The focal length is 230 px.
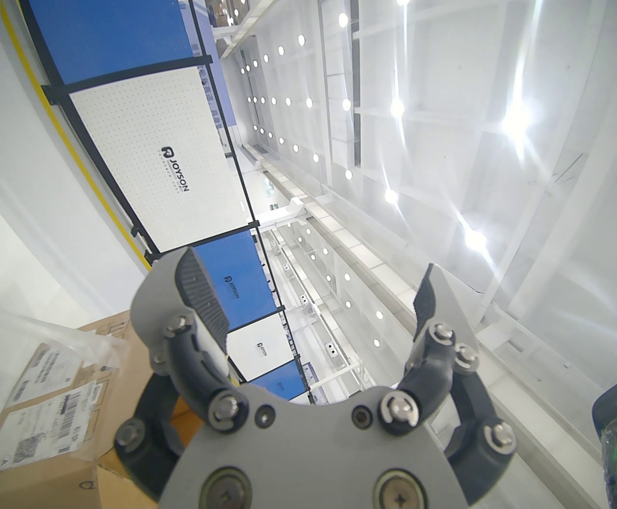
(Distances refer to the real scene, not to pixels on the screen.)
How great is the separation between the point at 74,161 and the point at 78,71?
2.051 feet

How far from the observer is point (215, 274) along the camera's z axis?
275.4 centimetres

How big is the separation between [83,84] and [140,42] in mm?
512

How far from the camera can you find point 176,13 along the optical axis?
1.487 metres

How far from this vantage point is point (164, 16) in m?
1.467

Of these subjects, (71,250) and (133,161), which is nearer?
(71,250)

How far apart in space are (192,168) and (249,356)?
3023 millimetres

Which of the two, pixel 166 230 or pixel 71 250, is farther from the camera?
pixel 166 230

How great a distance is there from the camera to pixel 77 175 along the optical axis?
1.567 m

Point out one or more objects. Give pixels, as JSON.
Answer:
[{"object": "box", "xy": [54, 386]}]

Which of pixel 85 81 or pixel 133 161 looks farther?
pixel 133 161

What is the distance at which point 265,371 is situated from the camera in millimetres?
4179

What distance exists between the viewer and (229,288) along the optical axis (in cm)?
294.6

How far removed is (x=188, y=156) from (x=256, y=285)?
5.631 feet

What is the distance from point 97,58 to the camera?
143.5cm

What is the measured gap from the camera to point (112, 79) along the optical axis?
153.4cm

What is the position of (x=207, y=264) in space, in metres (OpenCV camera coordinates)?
(-1.247, 0.114, 2.640)

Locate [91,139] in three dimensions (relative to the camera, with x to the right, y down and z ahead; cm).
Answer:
(-173.5, -89.2, 166.5)
